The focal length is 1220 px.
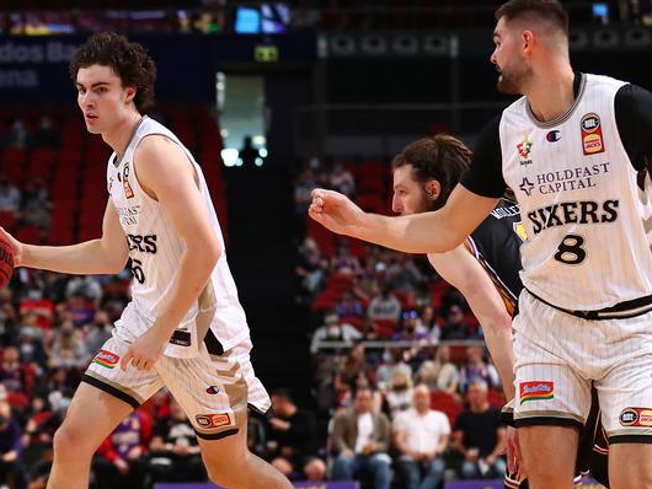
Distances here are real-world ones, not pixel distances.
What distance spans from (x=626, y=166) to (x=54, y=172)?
704 inches

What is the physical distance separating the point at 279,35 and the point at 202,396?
16452mm

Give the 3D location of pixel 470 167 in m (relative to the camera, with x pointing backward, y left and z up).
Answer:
(-4.79, -0.56, 0.30)

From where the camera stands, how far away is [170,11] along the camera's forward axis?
21.5 metres

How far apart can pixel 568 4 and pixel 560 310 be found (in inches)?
747

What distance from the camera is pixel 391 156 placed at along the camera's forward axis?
72.1 ft

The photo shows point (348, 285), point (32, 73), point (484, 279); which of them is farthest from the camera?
point (32, 73)

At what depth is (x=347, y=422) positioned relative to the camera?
12.8 meters

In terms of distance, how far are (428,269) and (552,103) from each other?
44.9 ft

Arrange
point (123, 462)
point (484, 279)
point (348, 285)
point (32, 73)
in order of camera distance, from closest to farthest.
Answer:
point (484, 279) → point (123, 462) → point (348, 285) → point (32, 73)

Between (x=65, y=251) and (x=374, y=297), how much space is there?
36.5ft

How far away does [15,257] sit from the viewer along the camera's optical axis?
18.8ft

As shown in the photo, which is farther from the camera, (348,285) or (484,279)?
(348,285)

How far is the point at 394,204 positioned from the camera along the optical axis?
5550 millimetres

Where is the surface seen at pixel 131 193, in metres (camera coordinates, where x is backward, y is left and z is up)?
(-5.36, 0.86, 0.22)

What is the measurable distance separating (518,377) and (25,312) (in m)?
12.3

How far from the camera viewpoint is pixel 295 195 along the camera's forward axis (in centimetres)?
2101

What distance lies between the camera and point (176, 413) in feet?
41.9

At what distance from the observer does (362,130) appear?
22013 mm

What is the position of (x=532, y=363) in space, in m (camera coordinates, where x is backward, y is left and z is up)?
(-4.57, -0.77, -0.44)

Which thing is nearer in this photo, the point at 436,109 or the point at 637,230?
the point at 637,230

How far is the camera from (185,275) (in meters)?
5.06

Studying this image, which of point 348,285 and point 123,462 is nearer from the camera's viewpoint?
point 123,462
